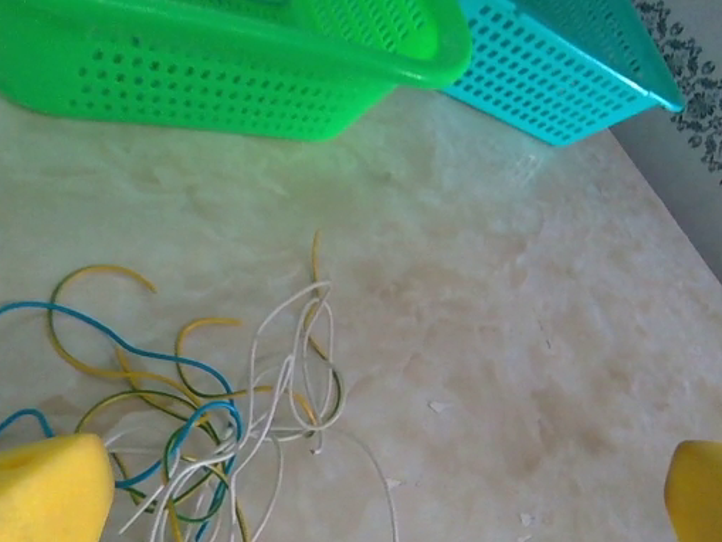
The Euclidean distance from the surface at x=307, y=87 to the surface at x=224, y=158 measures 6 cm.
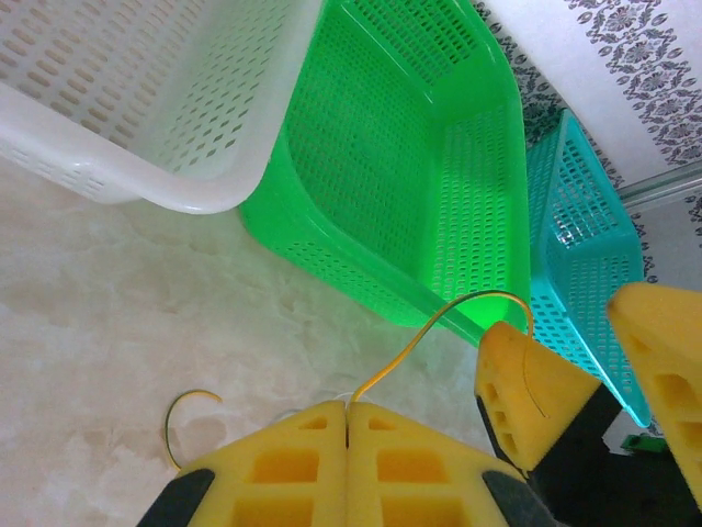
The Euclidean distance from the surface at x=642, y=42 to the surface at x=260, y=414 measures 59 cm.
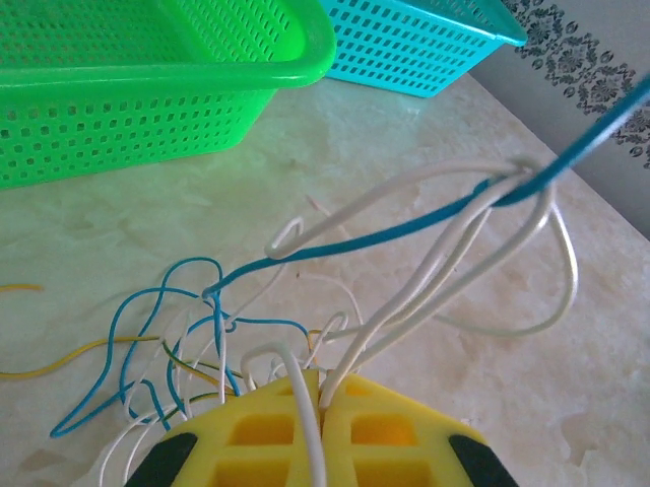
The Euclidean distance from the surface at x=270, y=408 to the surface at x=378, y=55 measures 37 cm.
